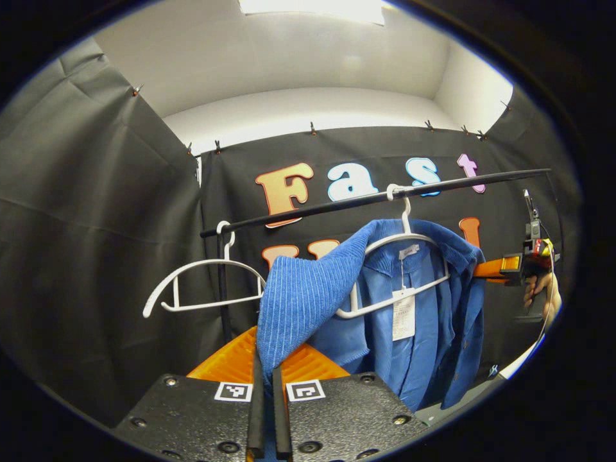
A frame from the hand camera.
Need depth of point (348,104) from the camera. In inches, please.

73.0 in

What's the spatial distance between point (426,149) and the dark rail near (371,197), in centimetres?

105.0 cm

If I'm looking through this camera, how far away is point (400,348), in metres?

0.265 m

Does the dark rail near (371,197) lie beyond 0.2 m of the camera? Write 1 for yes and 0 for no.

1

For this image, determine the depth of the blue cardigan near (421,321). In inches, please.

11.6 in

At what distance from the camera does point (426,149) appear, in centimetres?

101.5 cm

